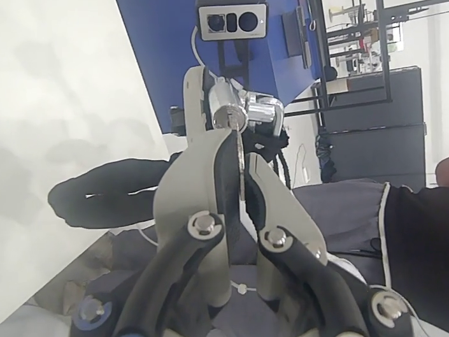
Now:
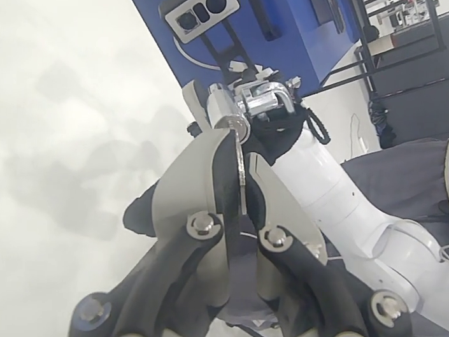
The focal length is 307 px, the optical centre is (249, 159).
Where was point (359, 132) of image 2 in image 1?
[304, 163]
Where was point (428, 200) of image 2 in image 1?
[362, 236]
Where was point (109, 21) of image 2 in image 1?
[87, 7]
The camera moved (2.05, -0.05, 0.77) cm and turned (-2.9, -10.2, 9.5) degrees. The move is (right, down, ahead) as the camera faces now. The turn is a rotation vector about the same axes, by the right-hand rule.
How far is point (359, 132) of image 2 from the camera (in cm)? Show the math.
Same point in image 1: (304, 163)
Lens distortion: small
With the camera's turn undone = (304, 163) rotated by (2.9, 10.2, -9.5) degrees = (361, 133)
Shift in x = 361 - 359 = 2 px, too small to triangulate
Estimated depth ~ 415.6 cm
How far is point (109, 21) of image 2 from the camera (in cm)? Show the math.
Same point in image 1: (87, 7)
Lens distortion: too large to triangulate
Estimated depth ~ 46.3 cm
